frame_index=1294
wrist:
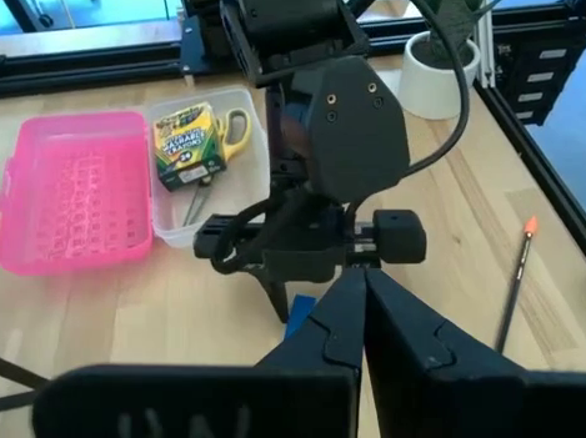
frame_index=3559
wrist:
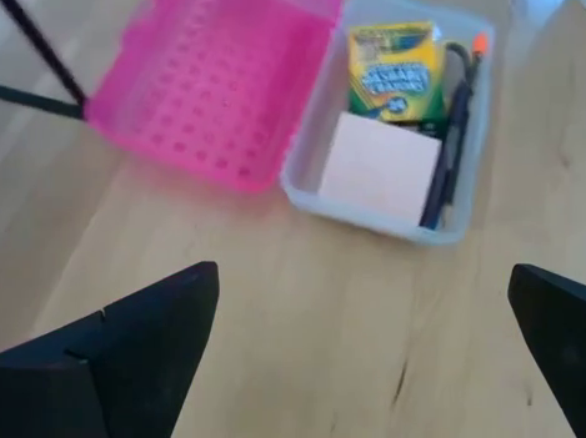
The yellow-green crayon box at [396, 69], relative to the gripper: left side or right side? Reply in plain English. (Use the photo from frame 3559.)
To grasp the yellow-green crayon box at [396, 69], the jaws have to slide right.

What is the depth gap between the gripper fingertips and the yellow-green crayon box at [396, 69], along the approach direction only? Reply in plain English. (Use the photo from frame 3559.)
The yellow-green crayon box at [396, 69] lies ahead of the gripper tips, along the gripper axis, by 243 millimeters.

